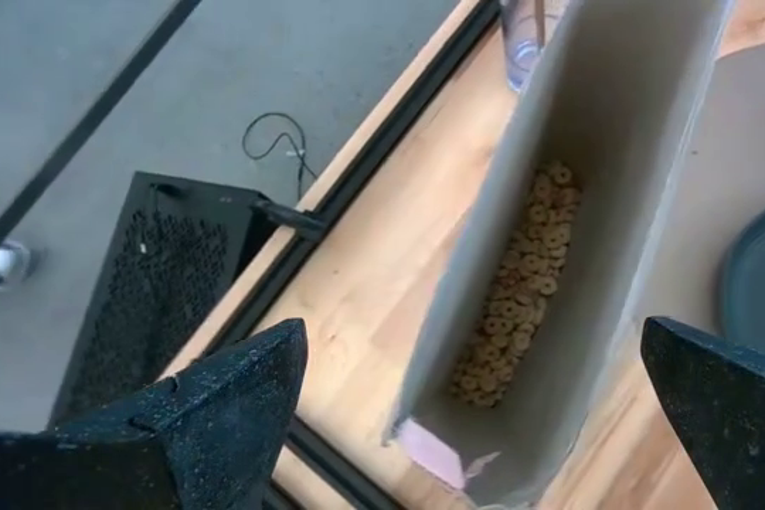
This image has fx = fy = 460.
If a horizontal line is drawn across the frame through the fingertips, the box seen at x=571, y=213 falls above it.
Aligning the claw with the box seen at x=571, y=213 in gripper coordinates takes 0.100 metres right and 0.035 metres down.
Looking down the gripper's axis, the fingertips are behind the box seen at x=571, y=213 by 0.264 metres.
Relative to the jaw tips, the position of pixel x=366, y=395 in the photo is lower.
